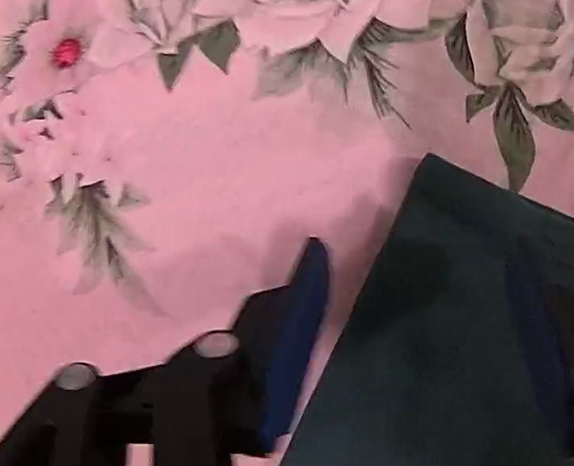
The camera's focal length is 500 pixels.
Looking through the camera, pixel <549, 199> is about 14 cm away.
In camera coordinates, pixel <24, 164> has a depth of 19 cm.
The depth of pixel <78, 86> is 19 cm.
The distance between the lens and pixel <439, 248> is 14 cm.
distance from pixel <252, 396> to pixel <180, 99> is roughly 13 cm
